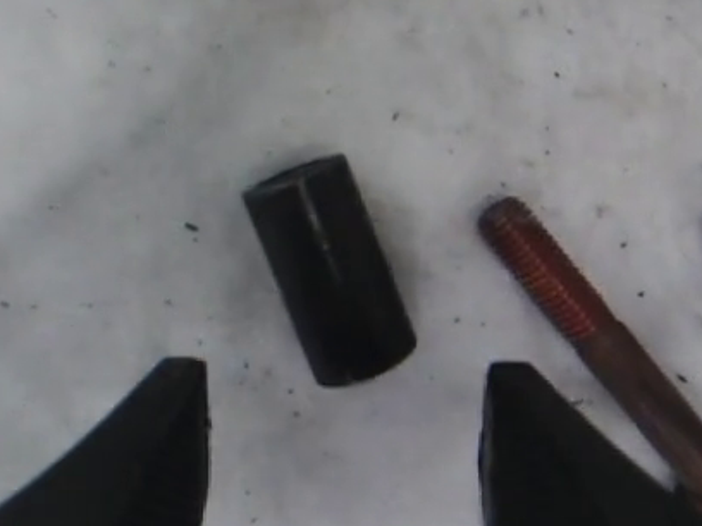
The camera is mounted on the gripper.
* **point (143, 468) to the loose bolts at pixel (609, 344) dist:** 88 mm
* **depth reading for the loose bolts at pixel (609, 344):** 148 mm
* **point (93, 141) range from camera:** 132 mm
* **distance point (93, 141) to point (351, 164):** 42 mm
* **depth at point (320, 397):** 147 mm
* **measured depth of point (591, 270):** 155 mm
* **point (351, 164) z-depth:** 142 mm
